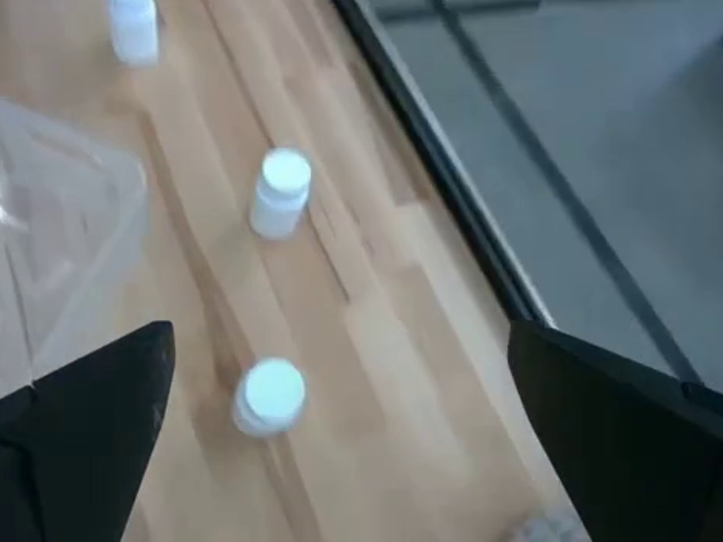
how far is the bottle at pixel x=274, y=211 off the gripper centerline, left or right? (Unit: millimetres) Reply in plain English.
Probably 37 mm to the left.
Please say distance from gripper finger tip until the white cap at pixel x=274, y=379. (Unit: millimetres) Reply in plain English.
Around 195 mm, I'd say.
Report the depth value at the bottle at pixel x=274, y=211. (Unit: millimetres) Reply in plain English.
The bottle at pixel x=274, y=211 sits about 377 mm away.
